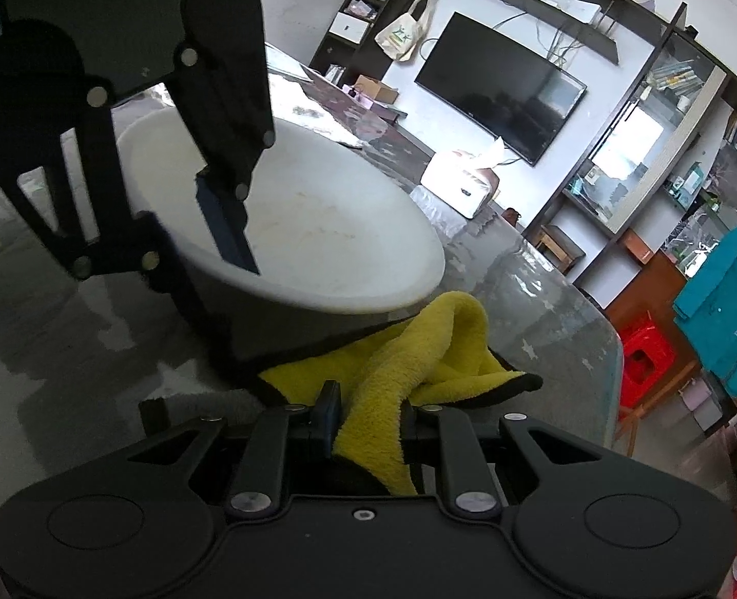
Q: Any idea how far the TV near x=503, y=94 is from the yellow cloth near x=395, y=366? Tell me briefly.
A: Around 257.9 cm, point to point.
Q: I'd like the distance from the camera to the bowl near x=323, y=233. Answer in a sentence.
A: It's about 25.5 cm away.
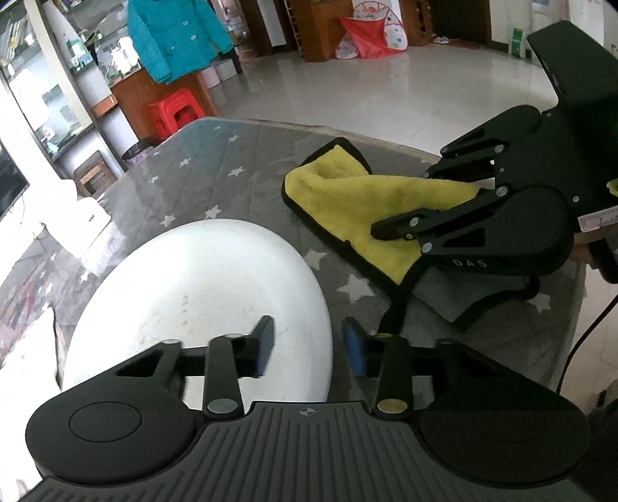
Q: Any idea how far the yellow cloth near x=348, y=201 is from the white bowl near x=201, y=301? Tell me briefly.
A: Around 13.8 cm, point to point.
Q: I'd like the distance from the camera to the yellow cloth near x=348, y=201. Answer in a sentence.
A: It's about 21.0 cm away.
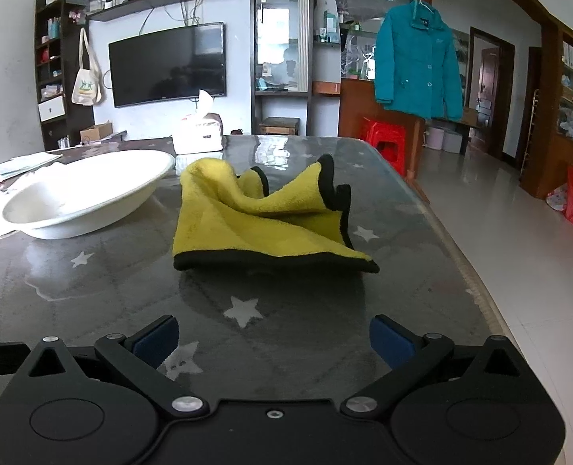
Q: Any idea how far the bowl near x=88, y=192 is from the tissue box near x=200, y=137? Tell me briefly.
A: Around 23.1 cm, point to point.
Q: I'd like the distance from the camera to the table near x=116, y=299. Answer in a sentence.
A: It's about 18.3 cm away.
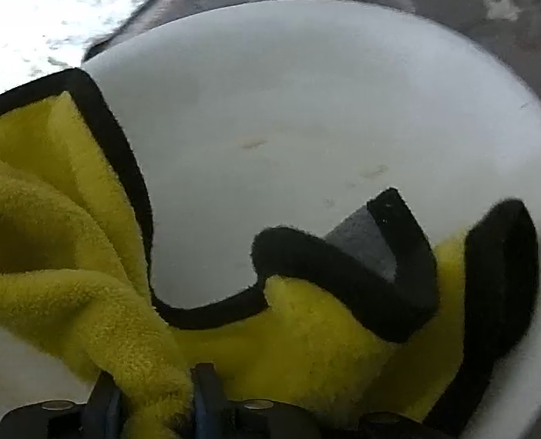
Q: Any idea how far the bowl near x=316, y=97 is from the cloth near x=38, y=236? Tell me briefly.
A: Around 15.1 cm, point to point.
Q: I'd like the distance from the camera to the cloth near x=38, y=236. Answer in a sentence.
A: It's about 13.5 cm away.
